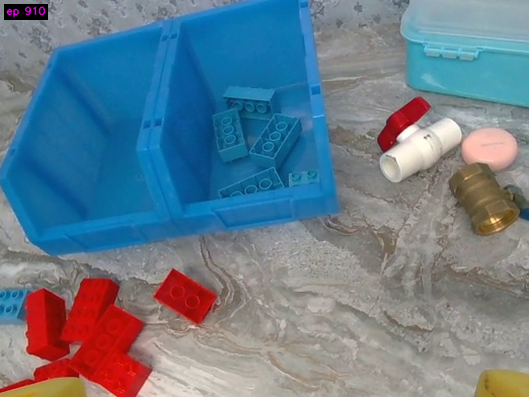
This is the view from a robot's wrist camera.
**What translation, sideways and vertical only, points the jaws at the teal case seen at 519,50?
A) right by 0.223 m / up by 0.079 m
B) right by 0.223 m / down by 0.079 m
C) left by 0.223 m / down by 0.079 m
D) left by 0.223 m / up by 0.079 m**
A

